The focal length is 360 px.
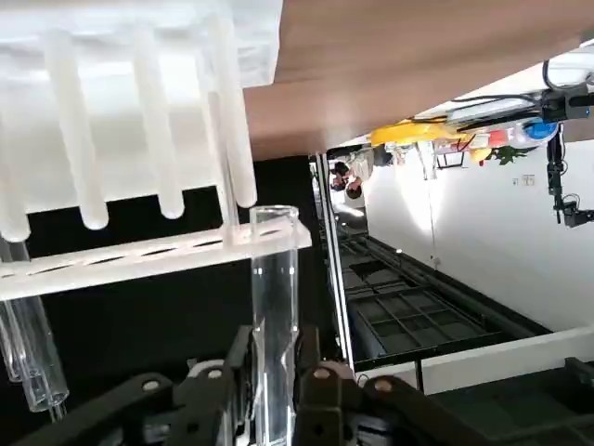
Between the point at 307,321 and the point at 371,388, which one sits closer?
the point at 371,388

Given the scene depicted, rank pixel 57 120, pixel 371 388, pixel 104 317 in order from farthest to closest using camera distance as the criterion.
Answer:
pixel 104 317
pixel 57 120
pixel 371 388

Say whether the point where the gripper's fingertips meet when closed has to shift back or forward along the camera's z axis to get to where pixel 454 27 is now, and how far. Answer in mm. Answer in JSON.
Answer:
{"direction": "forward", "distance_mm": 39}

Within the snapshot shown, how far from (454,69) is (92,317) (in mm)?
1461

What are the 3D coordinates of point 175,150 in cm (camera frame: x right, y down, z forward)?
(-6.0, -3.8, 17.7)

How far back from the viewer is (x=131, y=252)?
19.1 cm

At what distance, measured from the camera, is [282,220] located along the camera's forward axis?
0.139 meters

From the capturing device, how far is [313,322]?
147.2cm

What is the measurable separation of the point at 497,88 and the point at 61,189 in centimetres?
49.1

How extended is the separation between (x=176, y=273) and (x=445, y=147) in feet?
3.424

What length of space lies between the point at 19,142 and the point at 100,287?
1.353 m

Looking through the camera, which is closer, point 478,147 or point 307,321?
point 478,147

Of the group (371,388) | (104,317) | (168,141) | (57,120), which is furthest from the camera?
(104,317)

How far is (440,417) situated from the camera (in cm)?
8.8

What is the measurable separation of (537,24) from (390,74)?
10.0cm

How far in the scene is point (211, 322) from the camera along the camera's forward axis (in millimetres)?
1423

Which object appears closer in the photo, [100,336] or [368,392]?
[368,392]

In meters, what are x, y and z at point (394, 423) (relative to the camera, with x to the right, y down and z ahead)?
(0.025, 0.050, 0.092)

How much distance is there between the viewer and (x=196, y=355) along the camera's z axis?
1423 mm

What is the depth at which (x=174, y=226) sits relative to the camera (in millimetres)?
1375

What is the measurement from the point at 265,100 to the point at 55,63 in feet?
0.661

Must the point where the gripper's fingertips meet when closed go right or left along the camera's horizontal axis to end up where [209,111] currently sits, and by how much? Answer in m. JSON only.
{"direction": "left", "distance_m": 0.027}

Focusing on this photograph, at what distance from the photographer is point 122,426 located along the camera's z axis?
92mm

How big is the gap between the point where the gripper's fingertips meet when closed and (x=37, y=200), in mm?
134

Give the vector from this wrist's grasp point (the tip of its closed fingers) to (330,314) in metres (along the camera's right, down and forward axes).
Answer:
(0.140, 0.304, 1.322)

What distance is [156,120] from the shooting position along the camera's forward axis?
0.134 meters

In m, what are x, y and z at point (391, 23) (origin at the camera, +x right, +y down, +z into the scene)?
(0.046, -0.101, 0.177)
